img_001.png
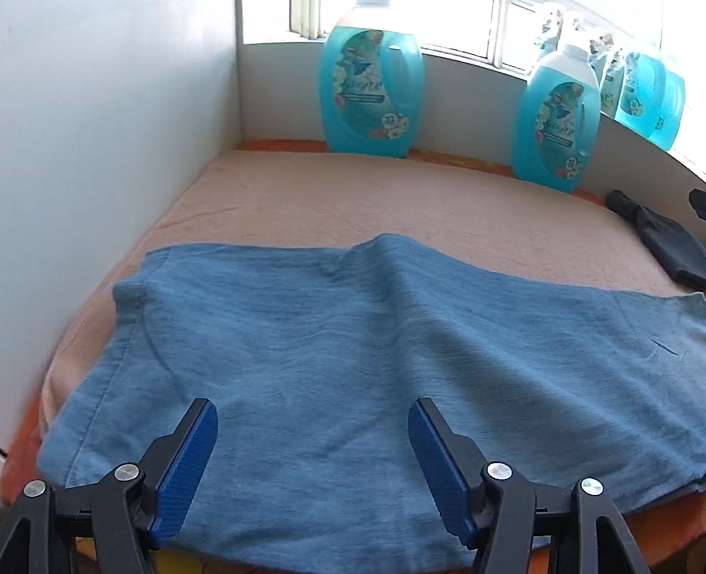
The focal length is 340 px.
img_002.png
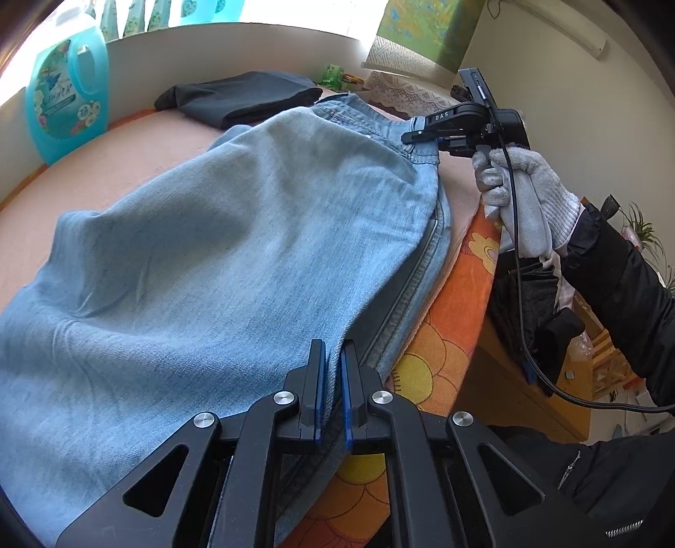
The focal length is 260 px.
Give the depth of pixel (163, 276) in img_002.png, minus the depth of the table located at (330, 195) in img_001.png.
-26.4 cm

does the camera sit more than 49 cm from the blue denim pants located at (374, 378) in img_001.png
No

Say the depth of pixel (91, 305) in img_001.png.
22.8 cm

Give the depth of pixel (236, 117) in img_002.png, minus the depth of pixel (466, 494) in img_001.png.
22.3 cm

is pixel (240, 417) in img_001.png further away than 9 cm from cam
Yes

